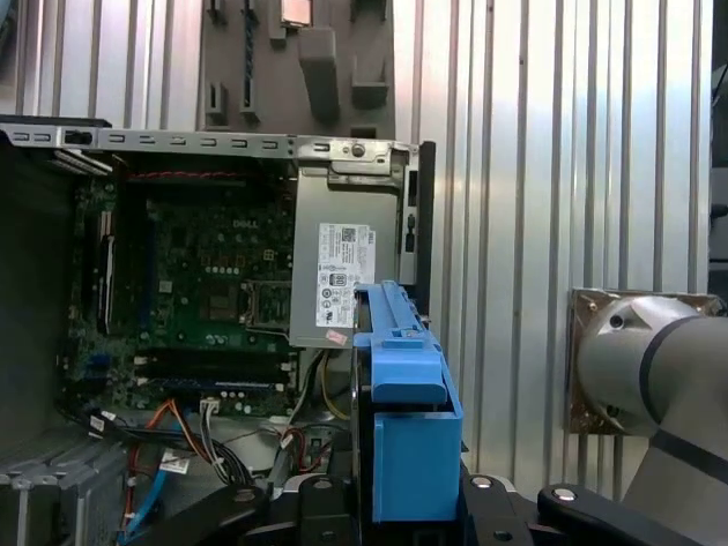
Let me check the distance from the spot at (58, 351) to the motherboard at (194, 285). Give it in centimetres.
15.2 cm
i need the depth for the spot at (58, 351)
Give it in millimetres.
464 mm
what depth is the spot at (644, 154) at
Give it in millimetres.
519 mm
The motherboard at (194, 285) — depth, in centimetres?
48.2 cm
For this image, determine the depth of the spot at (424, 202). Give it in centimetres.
33.5 cm
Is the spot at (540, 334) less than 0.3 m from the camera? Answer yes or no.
no
